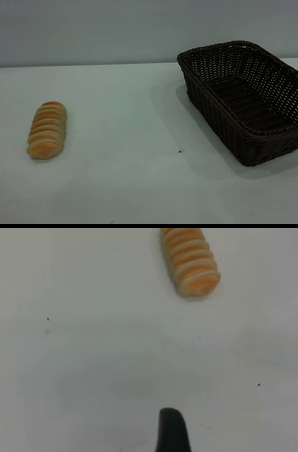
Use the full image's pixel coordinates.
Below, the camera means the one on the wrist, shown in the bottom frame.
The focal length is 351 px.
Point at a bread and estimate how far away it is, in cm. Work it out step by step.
Position in the image: (190, 254)
Edge pixels: (166, 263), (208, 247)
Size in the image = √((208 - 166)² + (263 - 247)²) = 45 px
Physical size ≈ 6.5 cm
Depth = focal length × physical size / size in the image = 351 × 6.5 / 45 = 50.7 cm
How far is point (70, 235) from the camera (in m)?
0.587
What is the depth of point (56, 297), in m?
0.527
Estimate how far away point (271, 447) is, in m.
0.417
